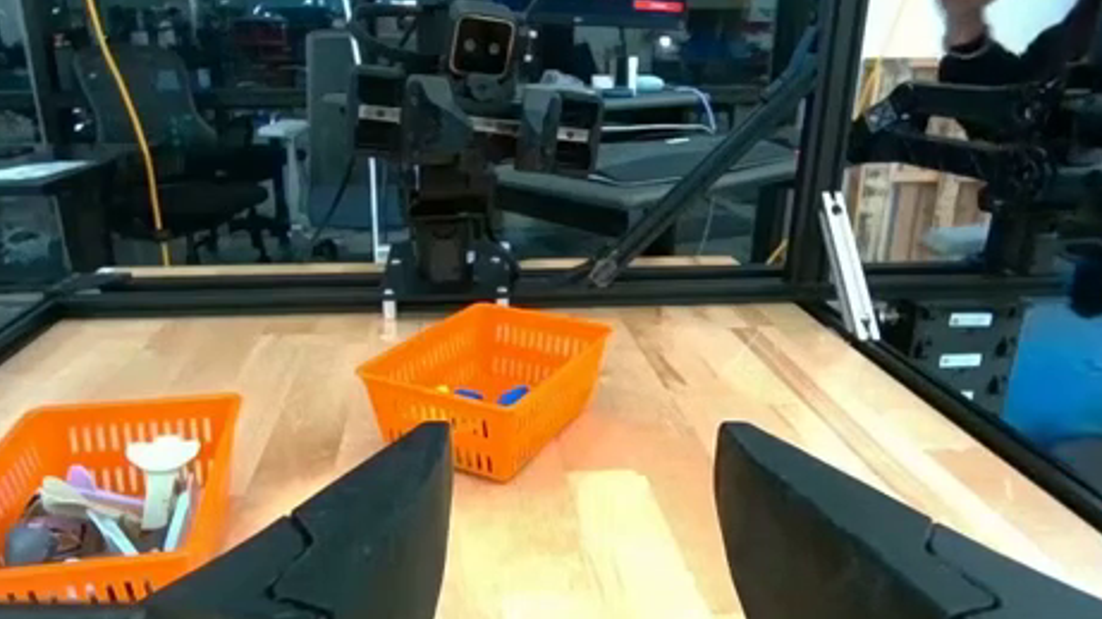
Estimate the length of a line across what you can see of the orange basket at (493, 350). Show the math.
Real span ≈ 13.8 cm
Edges: (381, 354), (579, 410)
Apparent span = √((579 − 381)² + (410 − 354)²) = 206 px
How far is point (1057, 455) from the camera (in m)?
0.496
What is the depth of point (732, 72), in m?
2.571
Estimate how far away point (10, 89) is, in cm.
296.6
